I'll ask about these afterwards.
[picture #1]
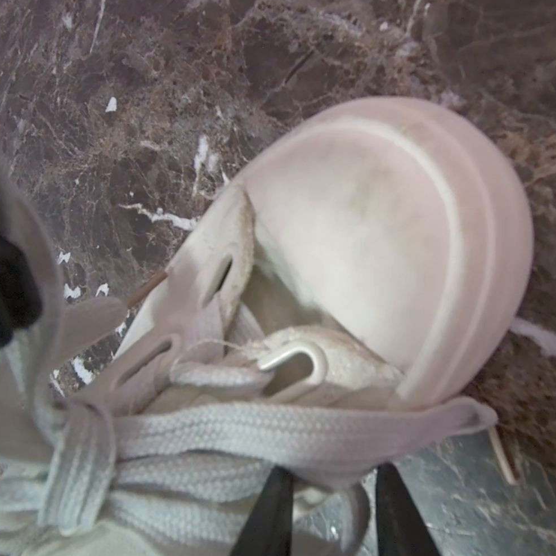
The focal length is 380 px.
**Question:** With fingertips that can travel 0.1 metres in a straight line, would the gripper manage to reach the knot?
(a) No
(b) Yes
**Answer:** b

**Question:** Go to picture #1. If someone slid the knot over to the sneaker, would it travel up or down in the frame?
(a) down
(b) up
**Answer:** b

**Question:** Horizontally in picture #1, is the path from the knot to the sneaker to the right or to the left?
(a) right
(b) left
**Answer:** a

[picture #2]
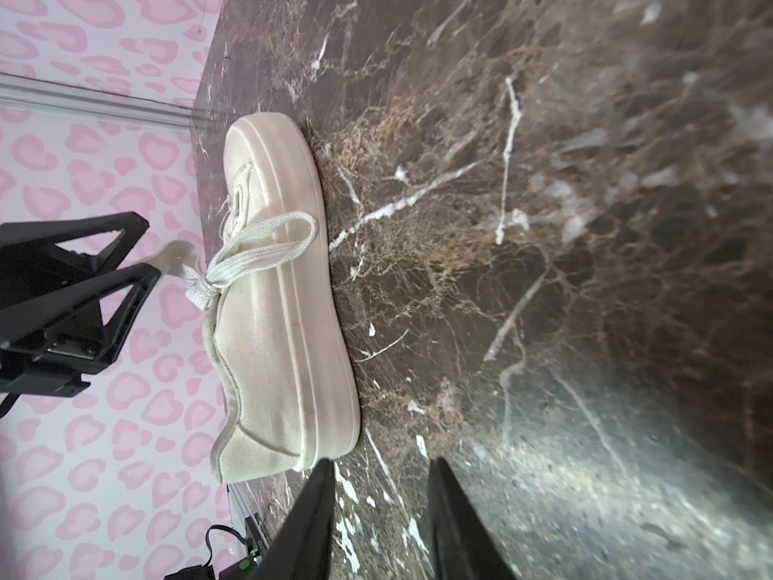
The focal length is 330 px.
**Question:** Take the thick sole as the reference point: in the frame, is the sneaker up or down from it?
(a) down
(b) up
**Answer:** a

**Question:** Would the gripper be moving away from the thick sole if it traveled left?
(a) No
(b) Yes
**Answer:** a

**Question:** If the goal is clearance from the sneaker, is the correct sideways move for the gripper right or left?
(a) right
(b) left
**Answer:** a

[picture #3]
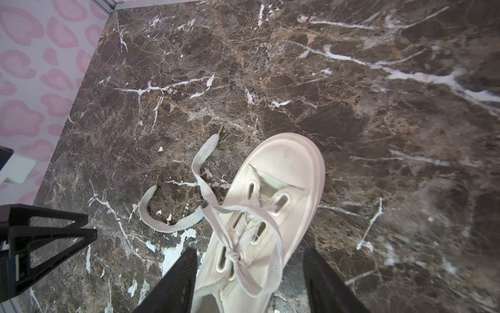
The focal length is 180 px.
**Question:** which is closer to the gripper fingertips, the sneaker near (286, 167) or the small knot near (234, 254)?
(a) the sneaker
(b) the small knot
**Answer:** b

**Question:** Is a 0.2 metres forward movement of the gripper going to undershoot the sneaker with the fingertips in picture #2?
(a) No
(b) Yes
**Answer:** a

